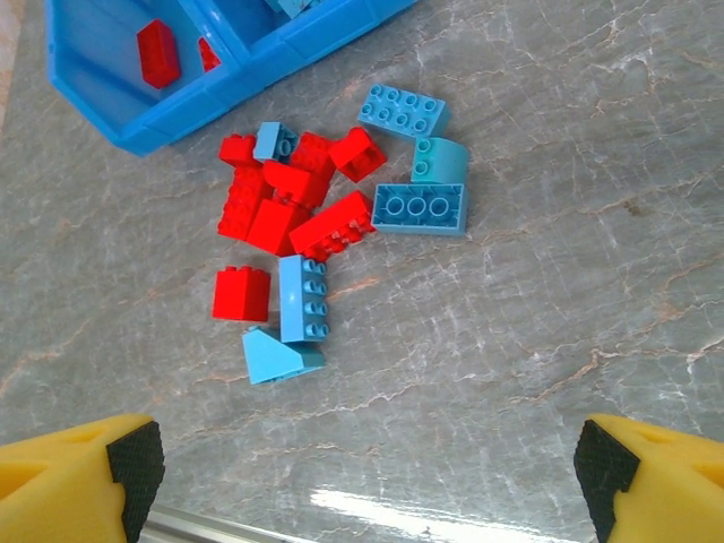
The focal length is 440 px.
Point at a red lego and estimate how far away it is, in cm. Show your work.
Location: (242, 289)
Edge pixels: (214, 291), (269, 295)
Apparent span = sqrt((269 - 214)^2 + (295 - 291)^2) = 55 px
Actual span: about 4.3 cm
Depth = focal length * actual span / apparent span = 440 * 4.3 / 55 = 34.4 cm
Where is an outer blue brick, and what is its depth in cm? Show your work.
Location: (433, 209)
Edge pixels: (373, 210), (466, 210)
Apparent span = 466 - 373 = 93 px
Actual span: about 6.7 cm
Depth = focal length * actual span / apparent span = 440 * 6.7 / 93 = 31.7 cm
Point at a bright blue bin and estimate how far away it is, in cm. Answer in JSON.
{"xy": [263, 45], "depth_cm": 34.7}
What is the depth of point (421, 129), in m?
0.315
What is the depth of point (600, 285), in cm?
27.2
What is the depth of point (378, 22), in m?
0.345
